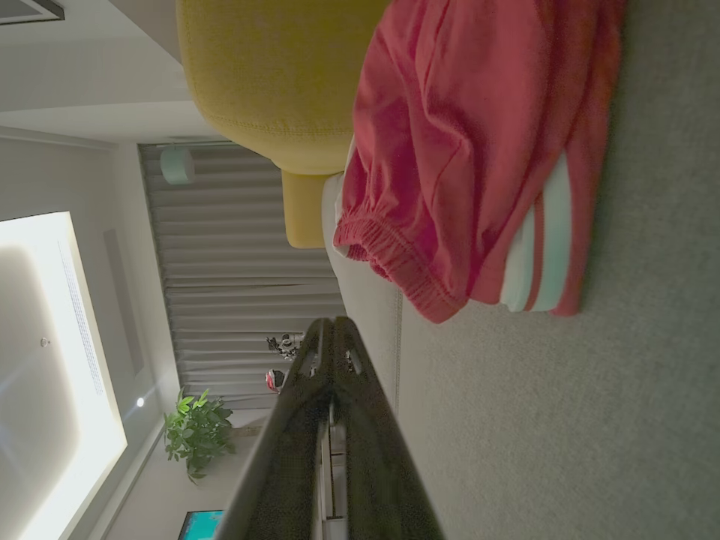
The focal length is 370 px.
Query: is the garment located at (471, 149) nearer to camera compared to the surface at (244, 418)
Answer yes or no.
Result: Yes
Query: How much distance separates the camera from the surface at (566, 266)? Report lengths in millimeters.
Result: About 153 mm
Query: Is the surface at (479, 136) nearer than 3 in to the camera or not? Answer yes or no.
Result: No
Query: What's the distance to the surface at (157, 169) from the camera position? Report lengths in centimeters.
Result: About 359.3 cm
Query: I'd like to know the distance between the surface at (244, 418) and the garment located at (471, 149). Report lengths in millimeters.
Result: About 4368 mm
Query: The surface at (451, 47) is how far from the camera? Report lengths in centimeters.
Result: About 15.4 cm
